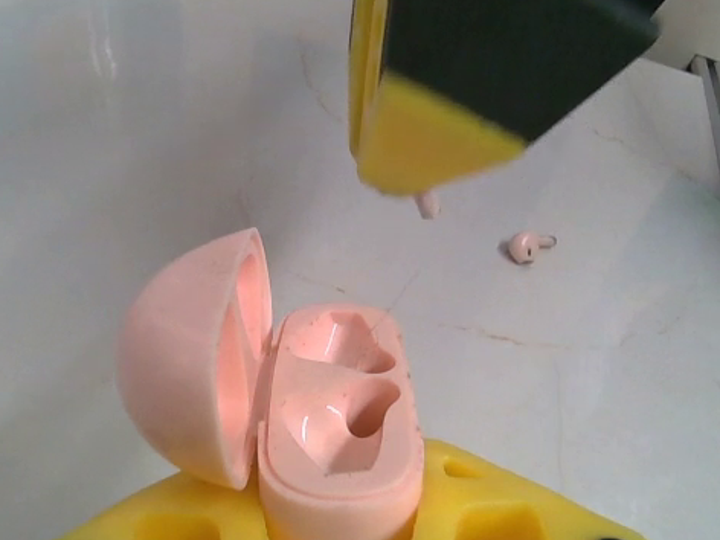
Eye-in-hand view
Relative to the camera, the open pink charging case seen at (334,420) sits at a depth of 3.2 inches.
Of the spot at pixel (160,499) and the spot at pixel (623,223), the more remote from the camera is the spot at pixel (623,223).
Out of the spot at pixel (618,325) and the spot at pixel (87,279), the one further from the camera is the spot at pixel (618,325).
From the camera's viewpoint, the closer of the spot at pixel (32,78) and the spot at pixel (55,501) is the spot at pixel (55,501).
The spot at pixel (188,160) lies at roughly 12.7 inches from the camera.
